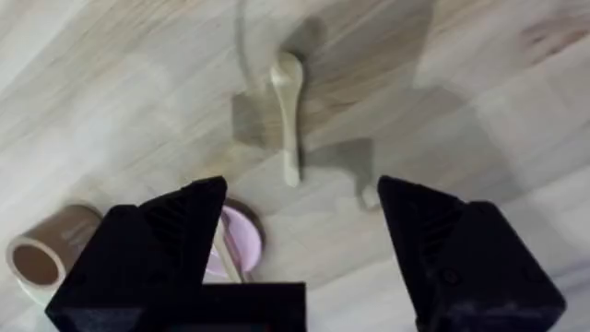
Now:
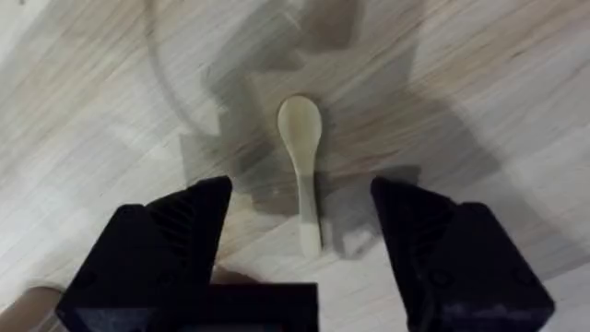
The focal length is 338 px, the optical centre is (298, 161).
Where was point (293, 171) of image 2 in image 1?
[281, 116]
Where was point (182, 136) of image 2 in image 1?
[199, 81]
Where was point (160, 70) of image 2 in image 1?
[189, 28]
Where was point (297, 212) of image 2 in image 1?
[282, 149]
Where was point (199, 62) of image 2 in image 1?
[217, 23]
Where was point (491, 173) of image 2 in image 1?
[430, 122]
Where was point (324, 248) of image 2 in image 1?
[303, 180]
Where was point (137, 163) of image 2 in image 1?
[164, 101]
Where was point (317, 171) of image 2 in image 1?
[299, 115]
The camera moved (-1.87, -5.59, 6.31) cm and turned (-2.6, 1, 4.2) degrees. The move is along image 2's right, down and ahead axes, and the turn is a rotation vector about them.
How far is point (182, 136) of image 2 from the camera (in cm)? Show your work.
Same point in image 1: (199, 81)
Lens distortion: small
Without the rotation = (199, 81) rotated by (2.6, -1, -4.2) degrees = (185, 72)
Shift in y = 72 − 136 = -64 px
Pixels from centre = 72 − 161 = -89 px
Depth = (focal length × move down − pixels from centre × move ahead) ÷ shift = (338 × (-5.59) − (-89) × 6.31) ÷ (-64) = (-1889.42 − (-561.59)) ÷ (-64) = -1327.83 ÷ (-64) = 20.7 cm
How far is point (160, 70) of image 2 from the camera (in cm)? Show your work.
Same point in image 1: (189, 28)
Lens distortion: small
Without the rotation = (189, 28) rotated by (2.6, -1, -4.2) degrees = (170, 18)
Shift in y = 18 − 70 = -52 px
Pixels from centre = 18 − 161 = -143 px
Depth = (focal length × move down − pixels from centre × move ahead) ÷ shift = (338 × (-5.59) − (-143) × 6.31) ÷ (-52) = (-1889.42 − (-902.33)) ÷ (-52) = -987.09 ÷ (-52) = 19.0 cm
